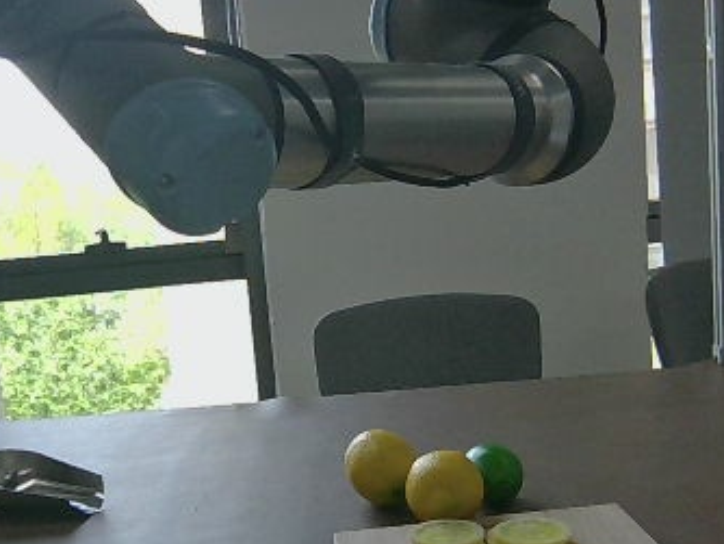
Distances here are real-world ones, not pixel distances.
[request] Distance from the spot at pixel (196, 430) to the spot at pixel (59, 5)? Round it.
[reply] 79 centimeters
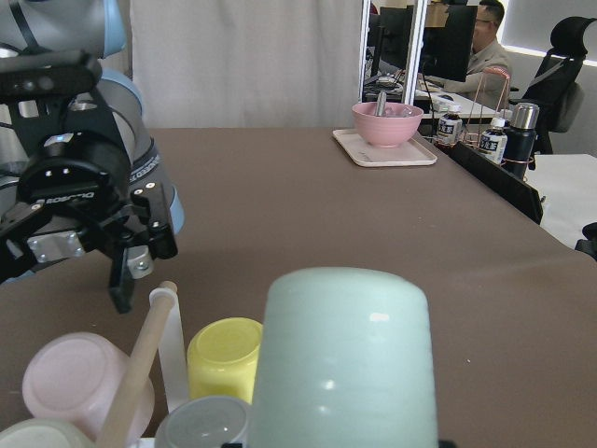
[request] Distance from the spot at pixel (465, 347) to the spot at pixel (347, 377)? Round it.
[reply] 46 centimeters
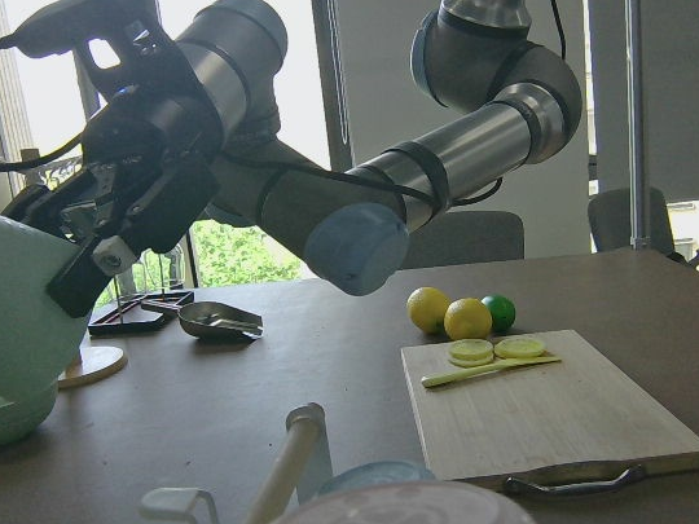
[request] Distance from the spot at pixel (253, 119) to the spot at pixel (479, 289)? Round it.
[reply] 74 centimeters
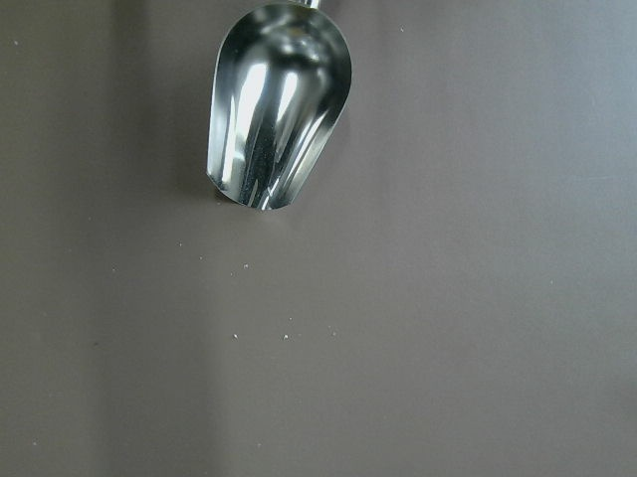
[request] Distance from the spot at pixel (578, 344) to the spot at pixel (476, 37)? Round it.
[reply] 27 centimeters
